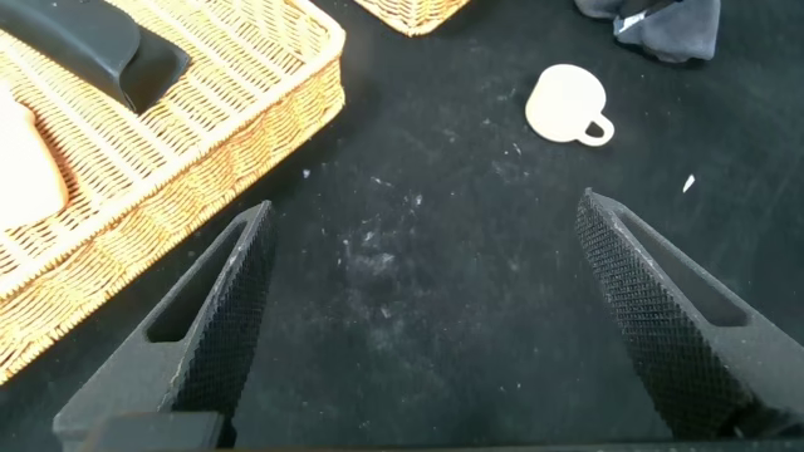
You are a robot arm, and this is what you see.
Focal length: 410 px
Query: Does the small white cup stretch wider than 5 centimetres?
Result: Yes.
